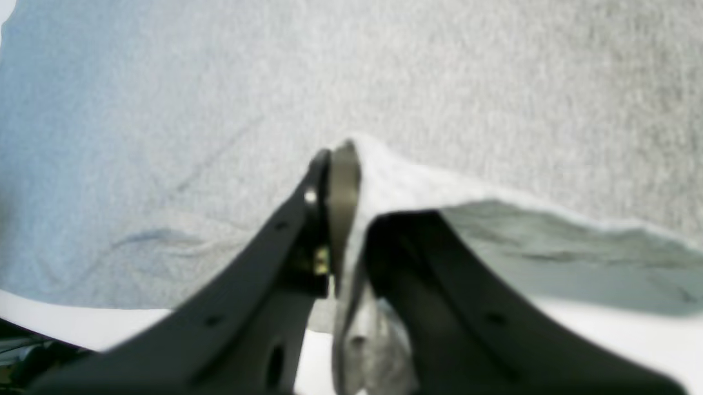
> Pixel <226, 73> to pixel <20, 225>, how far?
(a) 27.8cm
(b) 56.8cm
a
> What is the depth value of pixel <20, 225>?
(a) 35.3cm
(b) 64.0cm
a
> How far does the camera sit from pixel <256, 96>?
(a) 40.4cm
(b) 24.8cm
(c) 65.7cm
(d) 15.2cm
b
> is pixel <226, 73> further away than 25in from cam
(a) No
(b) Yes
a
